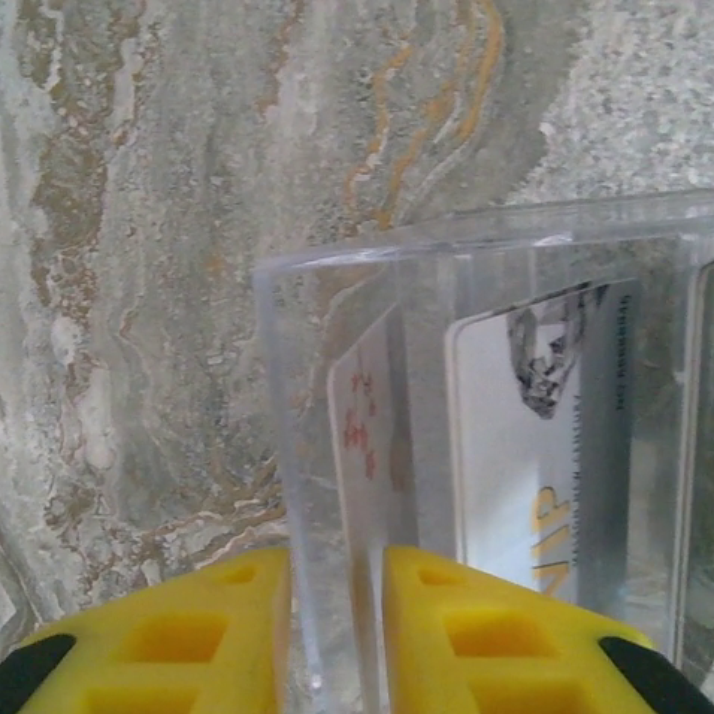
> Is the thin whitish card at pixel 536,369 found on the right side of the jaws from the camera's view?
Yes
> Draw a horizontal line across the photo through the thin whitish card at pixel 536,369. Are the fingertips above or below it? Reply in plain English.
In the photo, the fingertips are below the thin whitish card at pixel 536,369.
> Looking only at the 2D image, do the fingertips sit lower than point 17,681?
No.
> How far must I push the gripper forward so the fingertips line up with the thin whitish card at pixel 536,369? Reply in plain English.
Along where the gripper points, the separation between its tips and the thin whitish card at pixel 536,369 is 2.4 centimeters.
